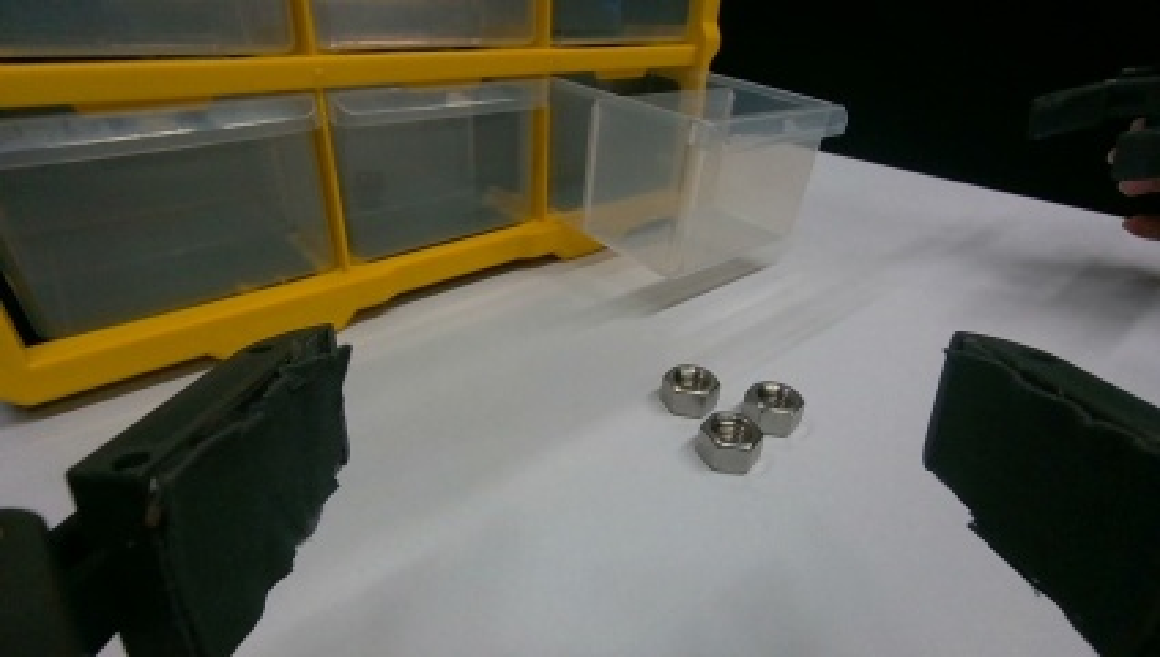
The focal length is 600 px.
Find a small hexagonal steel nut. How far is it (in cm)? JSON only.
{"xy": [775, 403], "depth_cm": 24.3}
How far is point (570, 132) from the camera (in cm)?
32.1
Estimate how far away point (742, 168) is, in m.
0.290
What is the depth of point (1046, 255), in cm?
41.4
